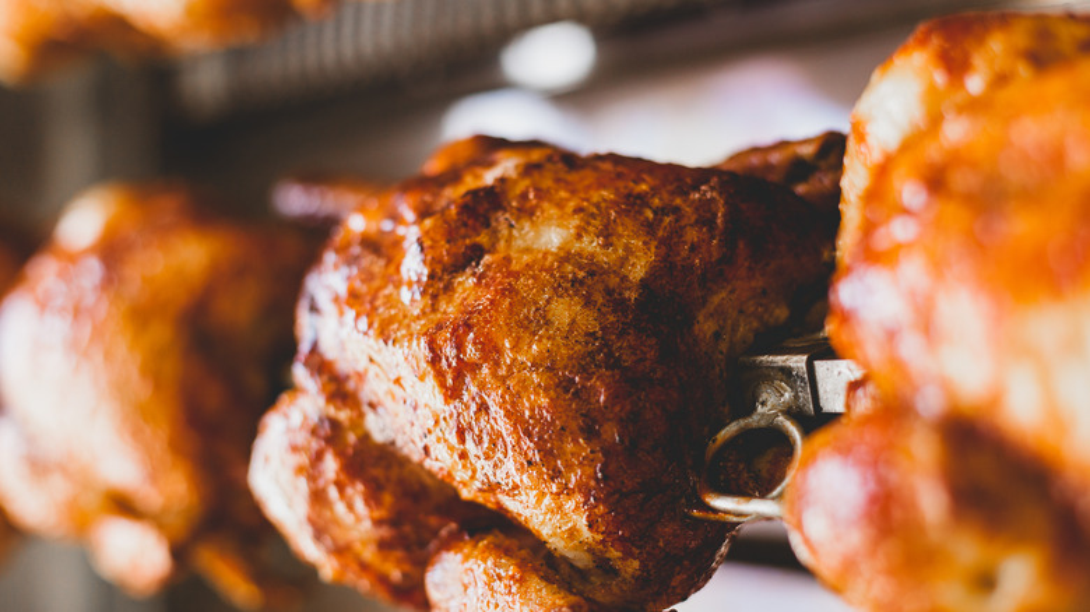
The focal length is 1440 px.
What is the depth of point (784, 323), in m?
0.410
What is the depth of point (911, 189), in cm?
31.8
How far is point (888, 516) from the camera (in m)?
0.305
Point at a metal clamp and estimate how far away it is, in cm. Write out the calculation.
Location: (777, 411)
Edges: (714, 519), (823, 337)
Apparent size = sqrt((823 - 714)**2 + (519 - 337)**2) = 212 px
True size ~ 5.5 cm
Distance = focal length * true size / apparent size = 1440 * 5.5 / 212 = 37.4 cm
